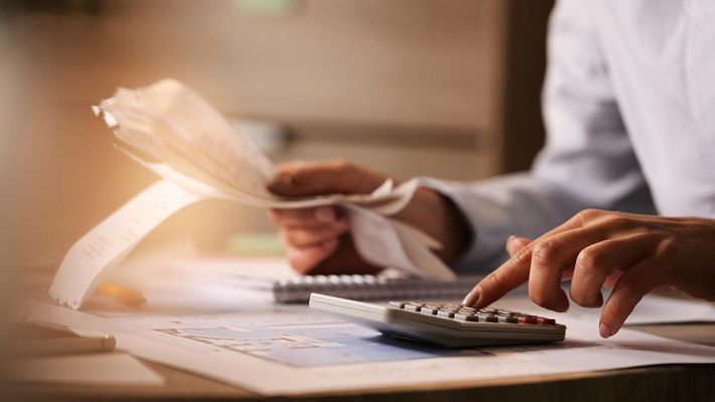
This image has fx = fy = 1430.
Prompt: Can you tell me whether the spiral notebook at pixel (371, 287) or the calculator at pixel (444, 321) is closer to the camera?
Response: The calculator

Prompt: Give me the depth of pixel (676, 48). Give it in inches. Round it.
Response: 47 inches

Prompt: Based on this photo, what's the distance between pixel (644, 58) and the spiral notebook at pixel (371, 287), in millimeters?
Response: 335 millimeters

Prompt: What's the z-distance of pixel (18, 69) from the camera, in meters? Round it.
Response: 0.60 meters

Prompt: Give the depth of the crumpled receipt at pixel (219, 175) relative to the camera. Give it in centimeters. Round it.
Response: 106 centimeters

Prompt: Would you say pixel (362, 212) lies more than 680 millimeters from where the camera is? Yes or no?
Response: Yes

